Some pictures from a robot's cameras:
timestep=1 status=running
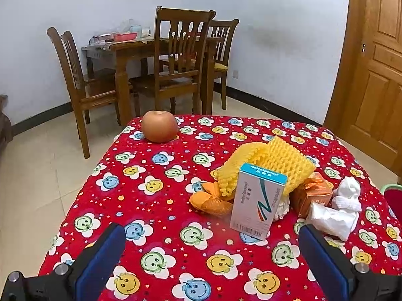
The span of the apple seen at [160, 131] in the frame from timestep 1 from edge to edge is 7.5 cm.
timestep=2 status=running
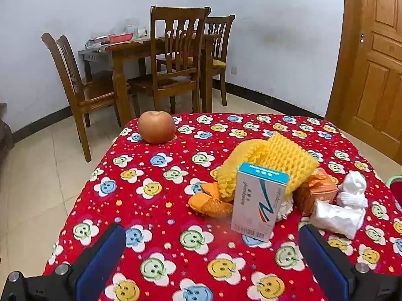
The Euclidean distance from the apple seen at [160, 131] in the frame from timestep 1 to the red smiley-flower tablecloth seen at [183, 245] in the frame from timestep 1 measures 24.0 cm.
